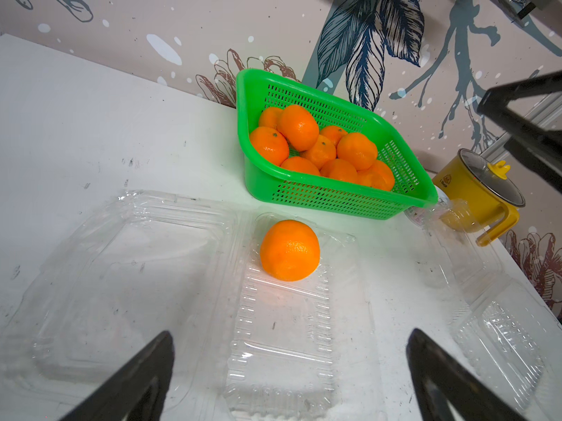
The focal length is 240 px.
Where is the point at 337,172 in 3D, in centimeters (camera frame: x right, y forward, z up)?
(9.4, 39.3, 6.0)

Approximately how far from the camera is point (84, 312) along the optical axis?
0.225 meters

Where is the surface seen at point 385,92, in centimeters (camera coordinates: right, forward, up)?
(25.9, 57.4, 27.5)

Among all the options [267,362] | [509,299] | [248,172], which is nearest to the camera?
[267,362]

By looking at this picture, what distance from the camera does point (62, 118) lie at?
0.338m

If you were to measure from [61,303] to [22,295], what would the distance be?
30 mm

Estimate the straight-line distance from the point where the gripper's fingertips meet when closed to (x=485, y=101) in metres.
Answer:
0.193

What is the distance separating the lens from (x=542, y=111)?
24.33 inches

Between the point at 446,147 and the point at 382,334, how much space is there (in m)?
0.641

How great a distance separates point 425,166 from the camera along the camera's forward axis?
2.519 ft

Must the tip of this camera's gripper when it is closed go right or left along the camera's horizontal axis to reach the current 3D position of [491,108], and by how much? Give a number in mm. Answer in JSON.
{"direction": "right", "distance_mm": 140}

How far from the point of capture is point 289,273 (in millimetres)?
284

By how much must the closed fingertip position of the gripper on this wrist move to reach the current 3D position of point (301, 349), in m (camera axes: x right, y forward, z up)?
(0.020, 0.179, -0.102)

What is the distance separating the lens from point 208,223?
0.327 meters

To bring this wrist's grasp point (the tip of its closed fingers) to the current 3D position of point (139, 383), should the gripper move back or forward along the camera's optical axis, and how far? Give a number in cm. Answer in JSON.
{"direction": "back", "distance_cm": 2.0}

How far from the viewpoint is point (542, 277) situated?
59.1 cm

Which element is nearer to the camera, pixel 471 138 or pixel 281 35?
pixel 281 35

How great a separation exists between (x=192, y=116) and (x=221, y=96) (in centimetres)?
12.2

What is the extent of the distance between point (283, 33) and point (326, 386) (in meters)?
0.550

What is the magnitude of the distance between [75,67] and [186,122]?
0.637ft

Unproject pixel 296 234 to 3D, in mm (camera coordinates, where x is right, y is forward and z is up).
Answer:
(19, 276, -26)

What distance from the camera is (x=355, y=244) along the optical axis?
410 millimetres

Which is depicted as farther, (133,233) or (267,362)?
(133,233)

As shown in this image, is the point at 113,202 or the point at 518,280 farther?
the point at 518,280

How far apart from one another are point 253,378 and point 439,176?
23.52 inches

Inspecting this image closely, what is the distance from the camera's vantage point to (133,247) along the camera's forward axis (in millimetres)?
274

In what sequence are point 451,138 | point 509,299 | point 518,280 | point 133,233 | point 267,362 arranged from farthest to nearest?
point 451,138 > point 518,280 > point 509,299 > point 133,233 > point 267,362
